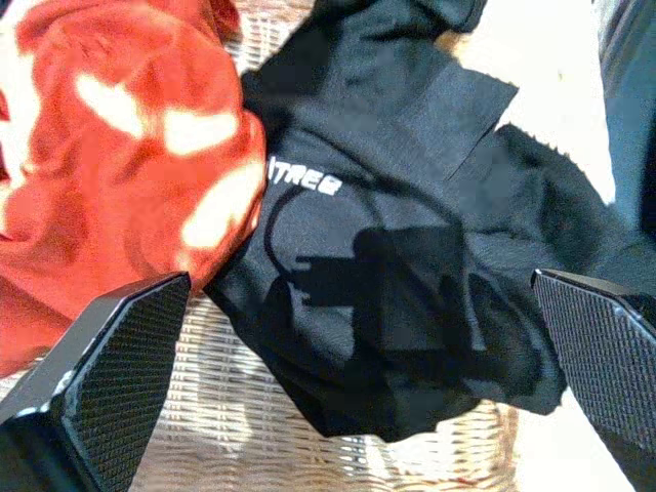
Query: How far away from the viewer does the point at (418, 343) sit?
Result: The z-distance from the camera to the point at (418, 343) is 18.7 cm.
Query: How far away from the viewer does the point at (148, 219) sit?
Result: The z-distance from the camera to the point at (148, 219) is 17.0 cm.
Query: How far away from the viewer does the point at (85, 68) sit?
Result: The z-distance from the camera to the point at (85, 68) is 16.6 cm.
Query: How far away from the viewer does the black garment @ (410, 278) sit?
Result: The z-distance from the camera to the black garment @ (410, 278) is 19.3 cm.
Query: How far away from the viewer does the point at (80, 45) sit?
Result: The z-distance from the camera to the point at (80, 45) is 16.8 cm.
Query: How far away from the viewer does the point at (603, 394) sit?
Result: The z-distance from the camera to the point at (603, 394) is 8.1 cm.
